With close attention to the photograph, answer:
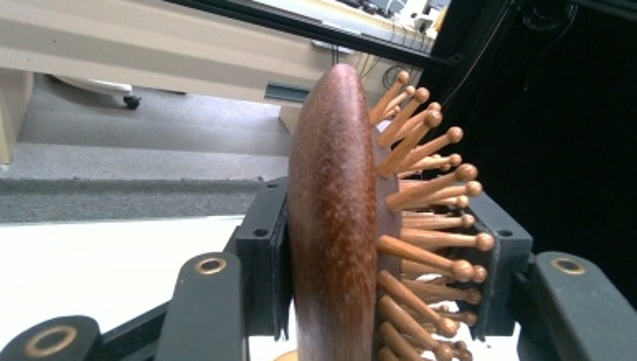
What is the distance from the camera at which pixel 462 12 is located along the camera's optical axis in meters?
1.15

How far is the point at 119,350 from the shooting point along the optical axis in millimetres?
66

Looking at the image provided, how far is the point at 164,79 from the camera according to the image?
3.966 ft

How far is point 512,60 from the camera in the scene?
1.21 metres

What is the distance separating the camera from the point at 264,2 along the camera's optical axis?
1127 millimetres

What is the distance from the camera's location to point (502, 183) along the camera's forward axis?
131.1cm

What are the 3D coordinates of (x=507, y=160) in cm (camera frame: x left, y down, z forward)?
(-69.9, -7.3, 129.5)

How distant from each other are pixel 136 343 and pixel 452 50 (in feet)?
4.42

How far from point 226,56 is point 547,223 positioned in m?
1.23

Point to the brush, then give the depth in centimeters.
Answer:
(344,234), 7.0 centimeters

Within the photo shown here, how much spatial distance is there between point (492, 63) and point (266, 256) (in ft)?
4.39

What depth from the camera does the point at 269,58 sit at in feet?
4.24

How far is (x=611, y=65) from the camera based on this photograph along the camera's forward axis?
1004 millimetres

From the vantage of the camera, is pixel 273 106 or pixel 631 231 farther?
pixel 273 106

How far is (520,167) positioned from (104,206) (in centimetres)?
141.5

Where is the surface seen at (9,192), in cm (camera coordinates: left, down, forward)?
(91.5, 3.5, 107.8)

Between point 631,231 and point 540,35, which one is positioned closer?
point 631,231

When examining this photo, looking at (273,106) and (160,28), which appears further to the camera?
(273,106)
